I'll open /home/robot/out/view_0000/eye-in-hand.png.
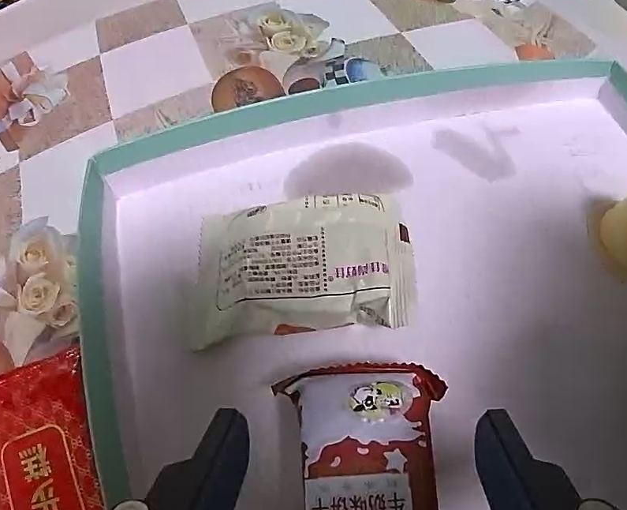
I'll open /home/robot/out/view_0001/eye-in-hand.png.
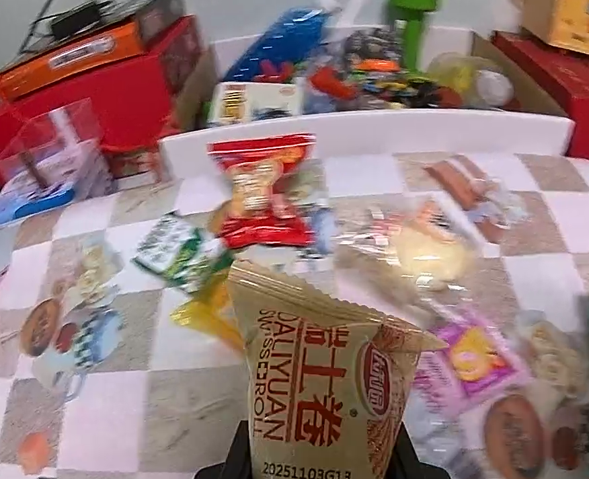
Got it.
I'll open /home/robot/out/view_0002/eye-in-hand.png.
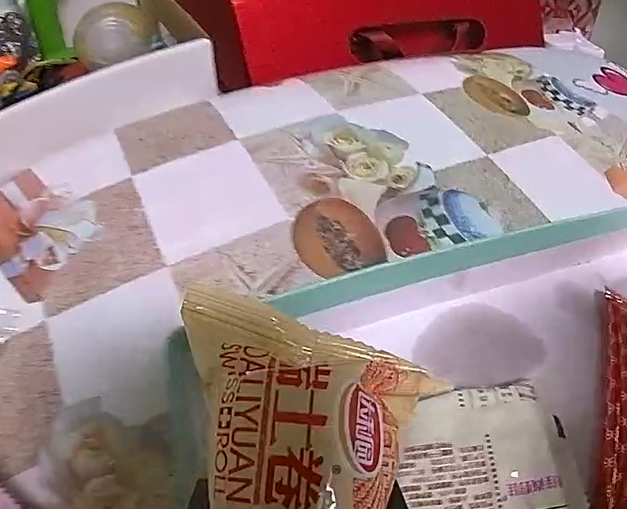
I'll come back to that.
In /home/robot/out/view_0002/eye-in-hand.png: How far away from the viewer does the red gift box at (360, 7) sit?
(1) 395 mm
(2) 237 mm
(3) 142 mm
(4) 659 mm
(1) 395 mm
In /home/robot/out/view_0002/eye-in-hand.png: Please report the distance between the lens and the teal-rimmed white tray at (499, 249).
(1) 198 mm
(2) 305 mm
(1) 198 mm
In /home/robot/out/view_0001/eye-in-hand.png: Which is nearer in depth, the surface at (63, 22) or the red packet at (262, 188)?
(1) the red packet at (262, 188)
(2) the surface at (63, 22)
(1) the red packet at (262, 188)
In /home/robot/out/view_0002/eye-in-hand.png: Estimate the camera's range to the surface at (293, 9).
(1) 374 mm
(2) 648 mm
(1) 374 mm
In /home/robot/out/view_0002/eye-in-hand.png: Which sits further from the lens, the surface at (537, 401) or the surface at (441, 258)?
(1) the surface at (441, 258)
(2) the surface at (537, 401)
(1) the surface at (441, 258)
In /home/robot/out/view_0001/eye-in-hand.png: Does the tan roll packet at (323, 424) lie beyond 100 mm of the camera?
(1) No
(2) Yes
(1) No
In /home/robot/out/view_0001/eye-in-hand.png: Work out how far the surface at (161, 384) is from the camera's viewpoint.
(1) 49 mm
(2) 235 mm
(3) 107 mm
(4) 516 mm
(2) 235 mm
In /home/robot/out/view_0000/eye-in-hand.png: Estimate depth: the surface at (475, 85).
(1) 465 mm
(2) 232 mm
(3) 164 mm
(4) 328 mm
(2) 232 mm
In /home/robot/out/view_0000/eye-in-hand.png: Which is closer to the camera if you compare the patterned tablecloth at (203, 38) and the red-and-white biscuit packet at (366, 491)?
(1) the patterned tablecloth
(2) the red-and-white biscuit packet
(2) the red-and-white biscuit packet
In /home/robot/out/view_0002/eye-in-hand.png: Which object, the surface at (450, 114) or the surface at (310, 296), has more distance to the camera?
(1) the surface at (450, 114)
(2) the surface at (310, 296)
(1) the surface at (450, 114)
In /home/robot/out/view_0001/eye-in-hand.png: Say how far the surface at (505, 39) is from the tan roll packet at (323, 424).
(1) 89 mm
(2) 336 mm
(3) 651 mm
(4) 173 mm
(3) 651 mm
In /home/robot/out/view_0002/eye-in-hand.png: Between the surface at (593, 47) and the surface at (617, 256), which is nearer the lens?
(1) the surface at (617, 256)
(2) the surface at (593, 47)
(1) the surface at (617, 256)
